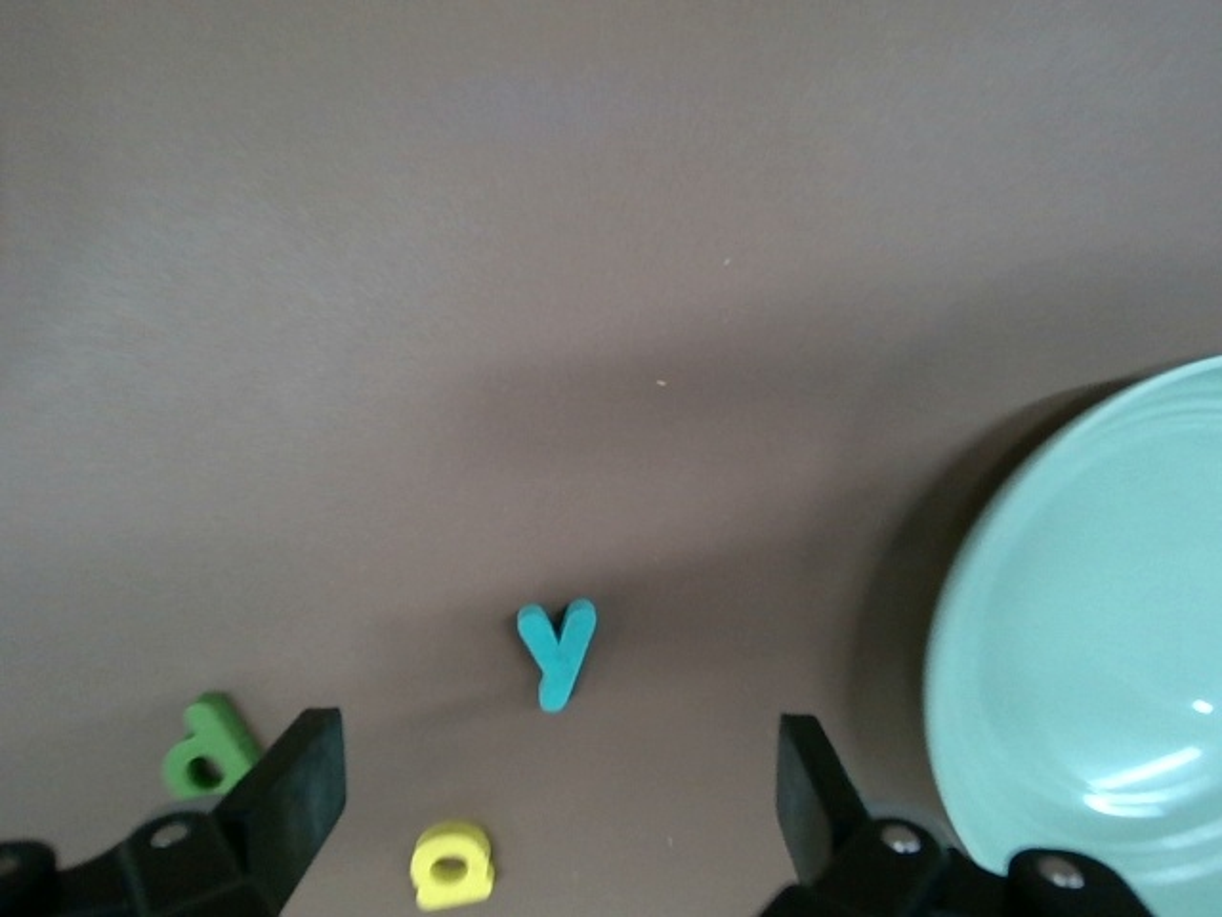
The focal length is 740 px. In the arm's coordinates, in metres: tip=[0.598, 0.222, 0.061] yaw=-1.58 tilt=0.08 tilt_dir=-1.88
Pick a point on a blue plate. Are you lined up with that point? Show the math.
Blue plate: at (1075, 658)
Where the gripper would land: (561, 631)
Gap right in the picture ~ 0.170 m
Gap up in the picture ~ -0.019 m
Picture right, in the arm's axes = (cos(yaw), sin(yaw)) = (cos(-1.58), sin(-1.58)) = (-0.009, -1.000)
Picture up, in the arm's axes = (-sin(yaw), cos(yaw)) = (1.000, -0.009)
Move = gap right * picture right + gap up * picture up = 0.170 * (-0.009, -1.000) + (-0.019) * (1.000, -0.009) = (-0.021, -0.170) m
New position = tip + move = (0.598, 0.222) + (-0.021, -0.170) = (0.577, 0.052) m
Distance to move = sqrt((-0.021)**2 + (-0.170)**2) = 0.171 m
Lined up (within 0.02 m)? 0.171 >= 0.02, so no
